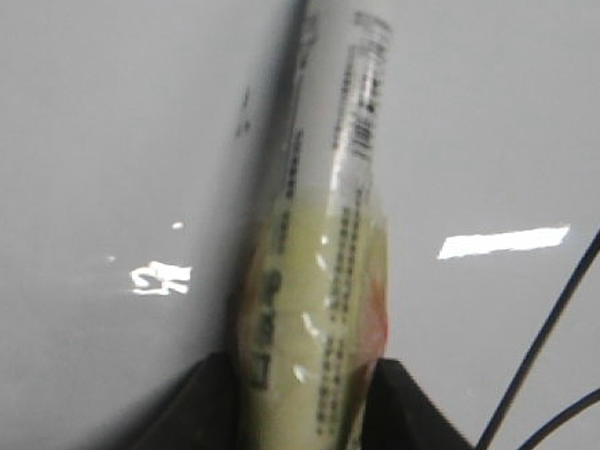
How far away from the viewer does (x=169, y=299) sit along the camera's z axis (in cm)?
12.5

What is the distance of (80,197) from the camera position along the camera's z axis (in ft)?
0.383

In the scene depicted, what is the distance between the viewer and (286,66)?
12.9cm

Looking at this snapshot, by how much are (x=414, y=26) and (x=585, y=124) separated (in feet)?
0.173

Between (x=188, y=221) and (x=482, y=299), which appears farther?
(x=482, y=299)

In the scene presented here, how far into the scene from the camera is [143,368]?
12.4 centimetres

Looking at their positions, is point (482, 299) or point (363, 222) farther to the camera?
point (482, 299)

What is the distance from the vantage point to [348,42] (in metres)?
0.109

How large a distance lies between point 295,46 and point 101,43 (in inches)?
1.43

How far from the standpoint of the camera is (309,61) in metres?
0.111

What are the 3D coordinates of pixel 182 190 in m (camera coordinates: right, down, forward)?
(-0.022, -0.006, 0.124)

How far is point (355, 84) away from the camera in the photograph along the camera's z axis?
4.27 inches

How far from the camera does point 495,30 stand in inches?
5.83

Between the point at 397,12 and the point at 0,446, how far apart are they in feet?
0.365

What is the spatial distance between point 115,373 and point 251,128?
52 millimetres

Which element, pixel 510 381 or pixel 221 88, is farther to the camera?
pixel 510 381

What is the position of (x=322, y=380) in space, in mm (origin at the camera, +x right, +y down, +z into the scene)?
(4, 25, 106)

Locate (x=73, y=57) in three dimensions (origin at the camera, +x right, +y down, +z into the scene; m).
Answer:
(-0.039, -0.029, 0.114)

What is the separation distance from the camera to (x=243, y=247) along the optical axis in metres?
0.129

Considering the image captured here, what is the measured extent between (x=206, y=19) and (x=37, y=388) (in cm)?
7.3
